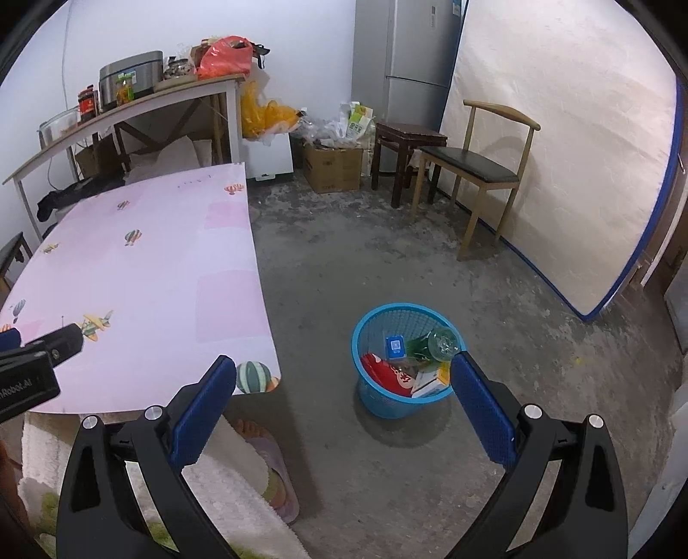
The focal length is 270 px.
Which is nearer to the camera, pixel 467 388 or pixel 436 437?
pixel 467 388

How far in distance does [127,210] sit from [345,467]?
0.76 metres

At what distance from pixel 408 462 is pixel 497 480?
0.26 meters

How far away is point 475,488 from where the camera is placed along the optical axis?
444 millimetres

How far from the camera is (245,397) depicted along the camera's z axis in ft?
2.06

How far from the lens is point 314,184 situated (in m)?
1.54

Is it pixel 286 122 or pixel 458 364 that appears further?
pixel 286 122

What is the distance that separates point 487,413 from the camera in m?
0.07

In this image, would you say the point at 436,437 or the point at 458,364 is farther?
the point at 436,437

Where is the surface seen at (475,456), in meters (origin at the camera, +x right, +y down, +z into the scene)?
(0.348, 0.448, 0.510)

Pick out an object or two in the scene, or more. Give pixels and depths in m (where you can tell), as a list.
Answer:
- white carton (430, 381): 0.459 m
- cardboard box (333, 168): 1.445 m
- dark stool (404, 142): 1.174 m
- blue mesh trash basket (379, 400)
- red packet (385, 374): 0.504 m
- blue box (396, 347): 0.503 m

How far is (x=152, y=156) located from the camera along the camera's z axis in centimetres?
105.8

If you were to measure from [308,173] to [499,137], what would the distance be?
1.20 m

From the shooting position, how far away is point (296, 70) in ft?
5.13

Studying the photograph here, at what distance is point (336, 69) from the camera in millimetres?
1640

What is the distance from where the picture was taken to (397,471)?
0.50 meters

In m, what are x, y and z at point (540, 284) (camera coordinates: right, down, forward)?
(0.969, 0.005, 1.019)

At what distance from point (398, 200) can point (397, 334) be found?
3.227ft
